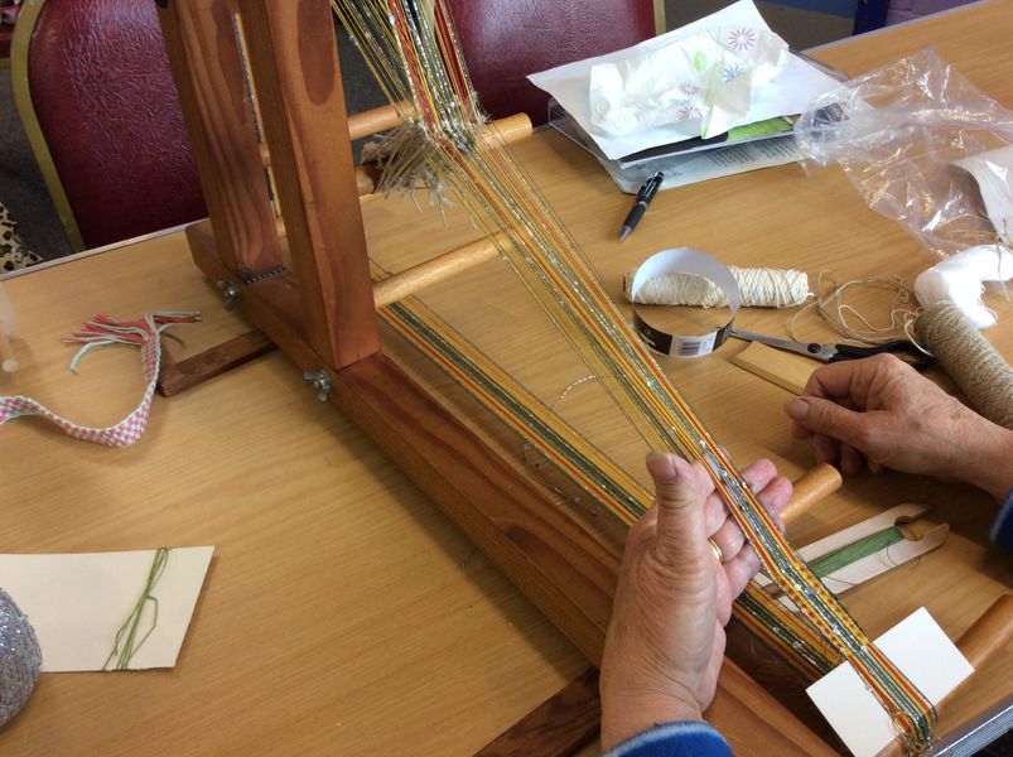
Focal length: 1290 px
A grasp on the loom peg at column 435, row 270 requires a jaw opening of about 1.9 cm.
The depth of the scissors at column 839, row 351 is 104.8 cm.
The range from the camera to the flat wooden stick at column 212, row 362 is 105.0 cm.
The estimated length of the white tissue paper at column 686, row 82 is 20.2 cm.
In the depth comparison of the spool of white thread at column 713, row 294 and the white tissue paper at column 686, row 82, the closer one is the spool of white thread.
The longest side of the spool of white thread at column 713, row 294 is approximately 15.7 cm.
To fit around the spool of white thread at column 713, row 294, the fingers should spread 3.4 cm.
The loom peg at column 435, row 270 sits 105.5 cm from the camera.
